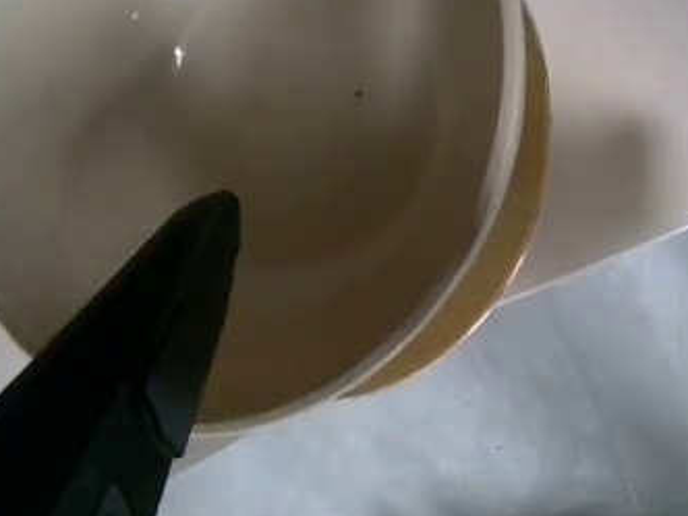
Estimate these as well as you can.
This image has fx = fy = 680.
more remote of the spot at 612,488 and the spot at 48,88 = spot at 612,488
which farther the spot at 674,191 vs the spot at 560,400 = spot at 560,400
sensor-to-spot at 452,425 distance (cm) = 65.7
